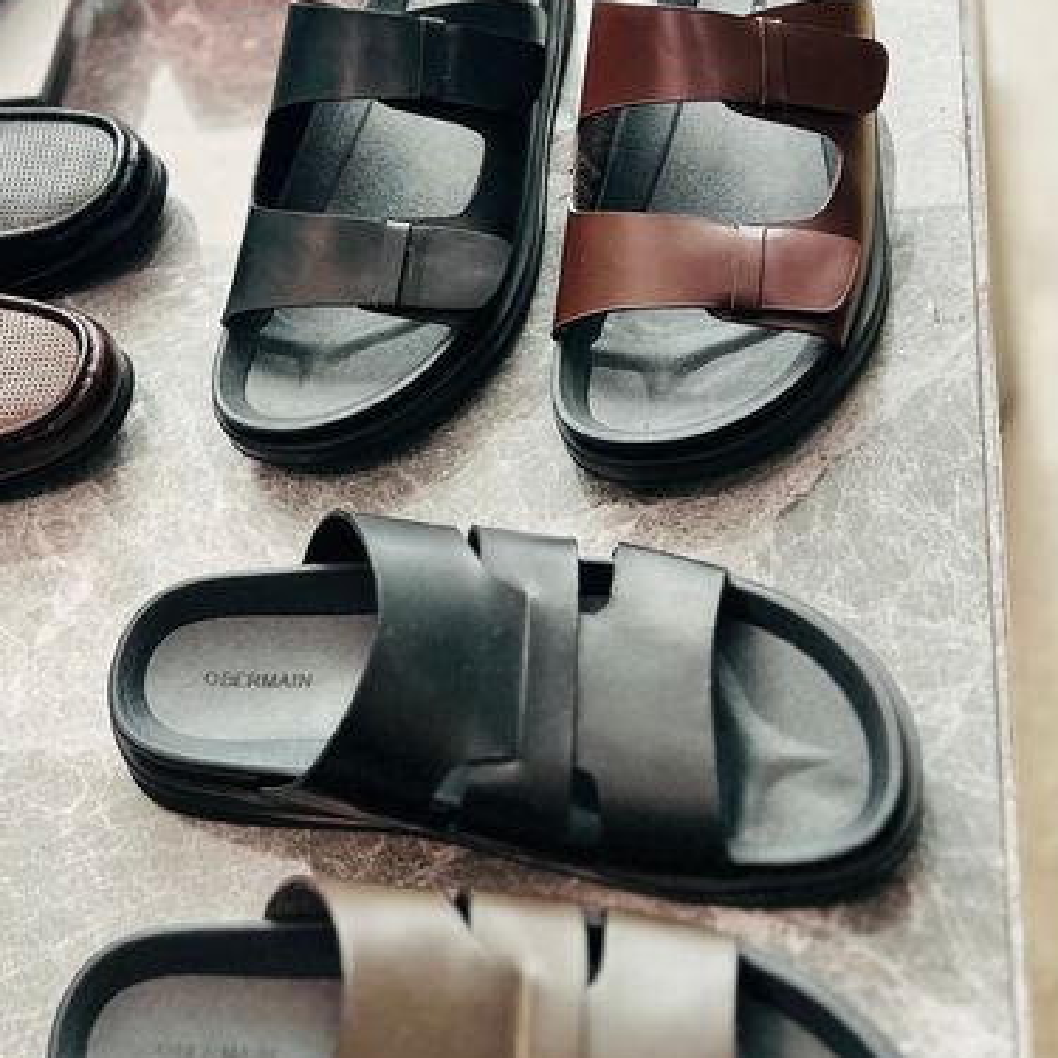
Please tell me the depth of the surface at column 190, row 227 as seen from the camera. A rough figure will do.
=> about 112 cm
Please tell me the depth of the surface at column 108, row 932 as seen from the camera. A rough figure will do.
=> about 91 cm
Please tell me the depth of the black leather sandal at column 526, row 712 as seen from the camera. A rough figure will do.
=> about 85 cm
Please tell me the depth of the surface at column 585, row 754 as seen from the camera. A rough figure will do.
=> about 84 cm
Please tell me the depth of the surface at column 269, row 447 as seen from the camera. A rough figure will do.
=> about 100 cm
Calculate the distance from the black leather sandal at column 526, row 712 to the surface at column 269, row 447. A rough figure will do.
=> about 18 cm
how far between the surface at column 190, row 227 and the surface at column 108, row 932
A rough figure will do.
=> about 32 cm
